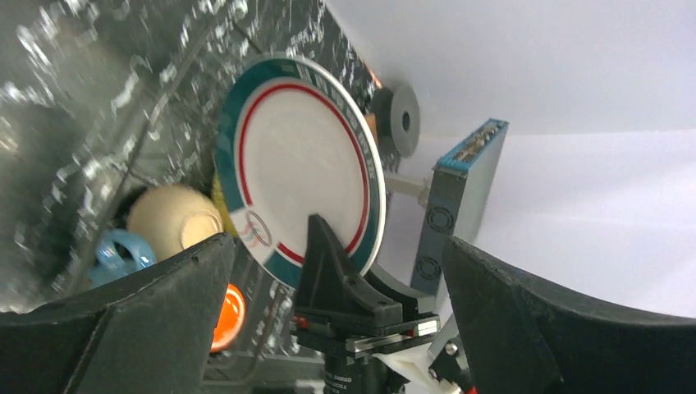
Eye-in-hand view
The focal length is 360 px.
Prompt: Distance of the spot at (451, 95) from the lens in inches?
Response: Around 36.7 inches

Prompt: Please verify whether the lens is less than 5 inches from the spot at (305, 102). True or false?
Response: False

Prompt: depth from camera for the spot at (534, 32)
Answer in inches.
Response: Around 27.4 inches

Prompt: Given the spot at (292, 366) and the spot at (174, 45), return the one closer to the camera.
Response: The spot at (174, 45)

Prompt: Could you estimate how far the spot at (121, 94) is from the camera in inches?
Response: Around 16.7 inches

